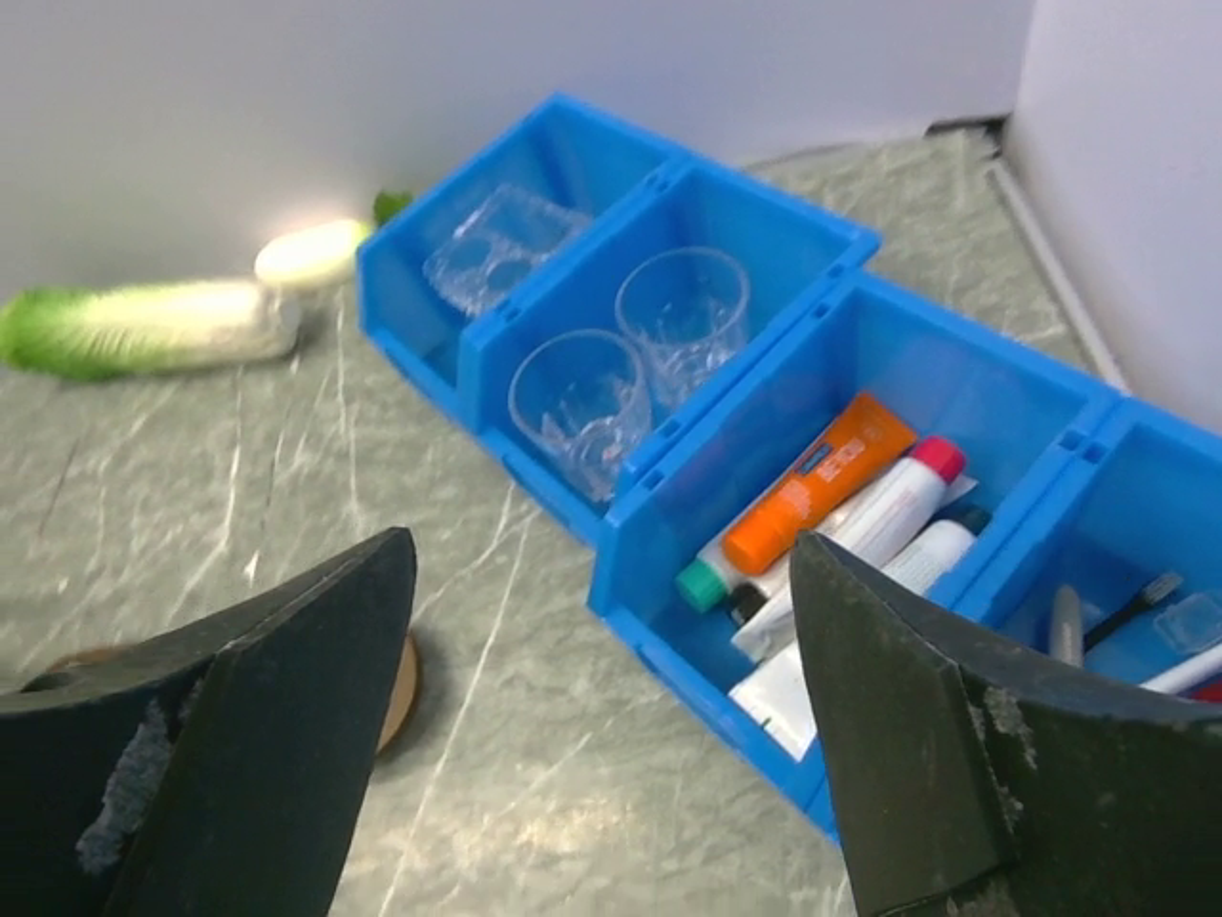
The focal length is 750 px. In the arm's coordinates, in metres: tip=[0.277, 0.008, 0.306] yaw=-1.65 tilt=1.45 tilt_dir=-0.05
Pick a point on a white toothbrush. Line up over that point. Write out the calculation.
White toothbrush: pixel (1188, 669)
Spot straight below the gripper: (755, 773)
Gap right in the image ≈ 0.210 m
Gap up in the image ≈ 0.045 m
Image right, in the arm's axes = (cos(yaw), sin(yaw)) = (cos(-1.65), sin(-1.65)) = (-0.079, -0.997)
Image up, in the arm's axes = (-sin(yaw), cos(yaw)) = (0.997, -0.079)
Move = gap right × image right + gap up × image up = 0.210 × (-0.079, -0.997) + 0.045 × (0.997, -0.079) = (0.028, -0.213) m
Goal = tip + move = (0.277, 0.008) + (0.028, -0.213) = (0.305, -0.205) m
Length of the move = √(0.028² + (-0.213)²) = 0.215 m
Already lined up (within 0.02 m)? 0.215 ≥ 0.02, so no
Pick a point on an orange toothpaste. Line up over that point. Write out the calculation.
Orange toothpaste: pixel (831, 480)
Spot straight below the gripper: (755, 773)
Gap right in the image ≈ 0.056 m
Gap up in the image ≈ 0.159 m
Image right, in the arm's axes = (cos(yaw), sin(yaw)) = (cos(-1.65), sin(-1.65)) = (-0.079, -0.997)
Image up, in the arm's axes = (-sin(yaw), cos(yaw)) = (0.997, -0.079)
Move = gap right × image right + gap up × image up = 0.056 × (-0.079, -0.997) + 0.159 × (0.997, -0.079) = (0.154, -0.068) m
Goal = tip + move = (0.277, 0.008) + (0.154, -0.068) = (0.431, -0.060) m
Length of the move = √(0.154² + (-0.068)²) = 0.168 m
Already lined up (within 0.02 m)? 0.168 ≥ 0.02, so no
